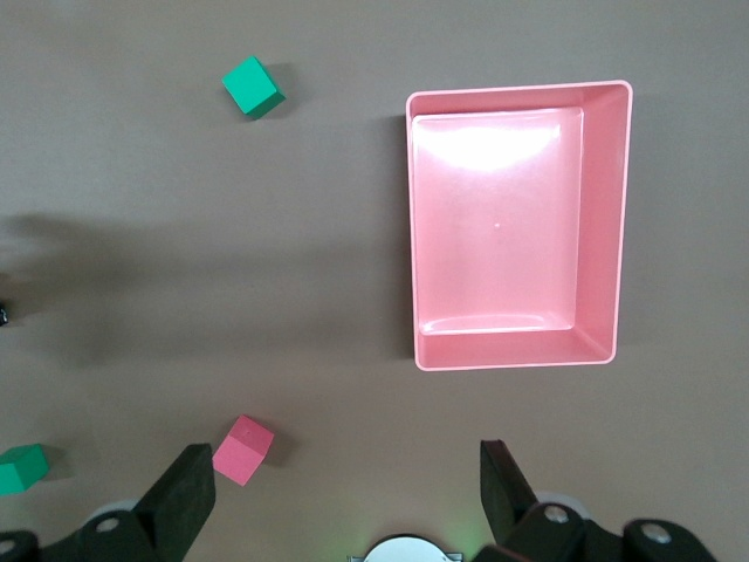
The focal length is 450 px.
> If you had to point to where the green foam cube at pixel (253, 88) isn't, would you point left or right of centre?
Right
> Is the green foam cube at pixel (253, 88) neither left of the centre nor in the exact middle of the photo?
No
